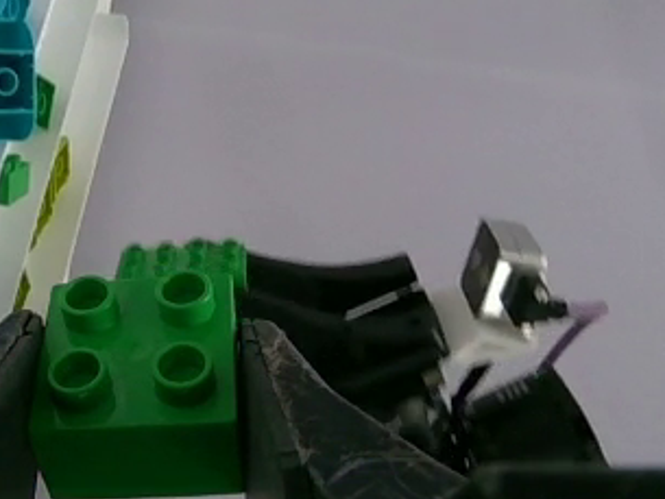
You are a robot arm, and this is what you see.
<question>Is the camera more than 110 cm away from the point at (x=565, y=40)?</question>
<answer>no</answer>
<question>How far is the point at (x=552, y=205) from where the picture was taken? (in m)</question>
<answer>0.782 m</answer>
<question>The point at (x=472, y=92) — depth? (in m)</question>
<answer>0.779 m</answer>
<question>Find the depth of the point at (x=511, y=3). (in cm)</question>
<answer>77.8 cm</answer>
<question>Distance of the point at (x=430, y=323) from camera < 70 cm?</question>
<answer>yes</answer>
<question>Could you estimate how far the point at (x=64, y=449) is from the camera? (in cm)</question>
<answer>11.9 cm</answer>
